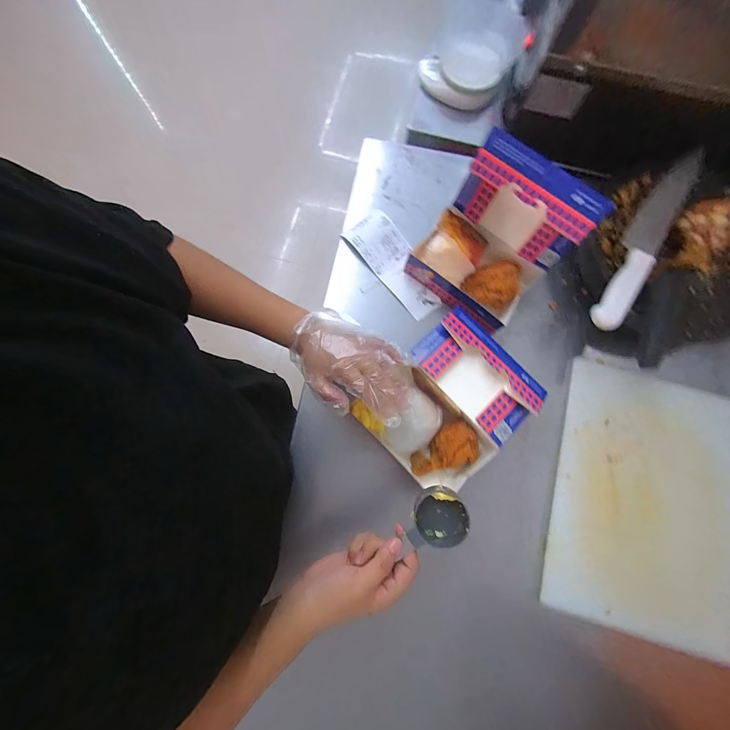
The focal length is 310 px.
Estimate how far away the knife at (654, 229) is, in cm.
44.1
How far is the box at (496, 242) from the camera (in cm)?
43.7
